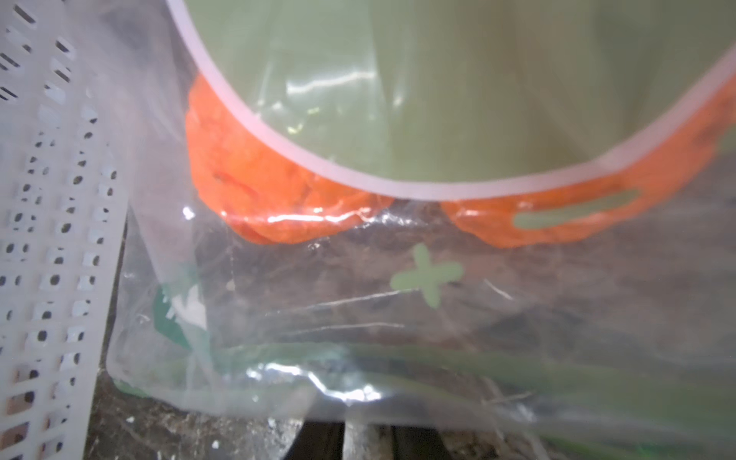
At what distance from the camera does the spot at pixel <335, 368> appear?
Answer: Around 3.4 inches.
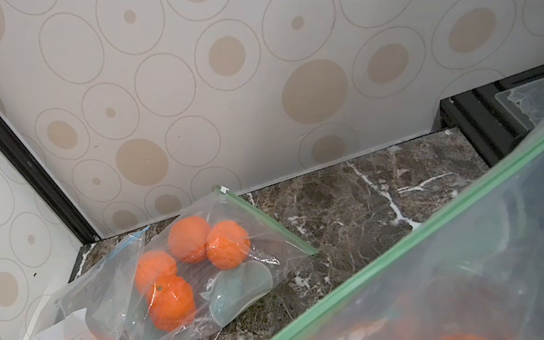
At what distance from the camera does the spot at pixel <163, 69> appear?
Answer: Around 24.3 inches.
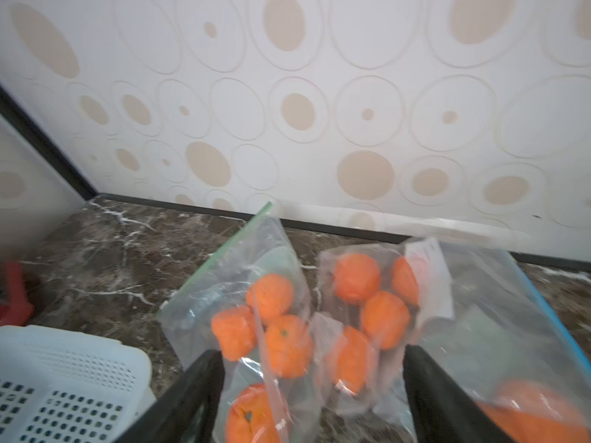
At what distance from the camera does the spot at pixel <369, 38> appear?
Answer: Around 11.8 inches.
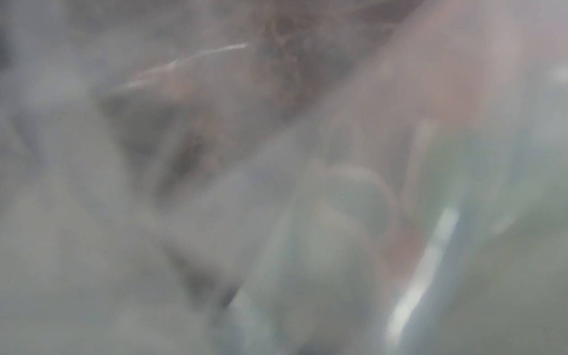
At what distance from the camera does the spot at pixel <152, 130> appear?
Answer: Around 3.9 inches.
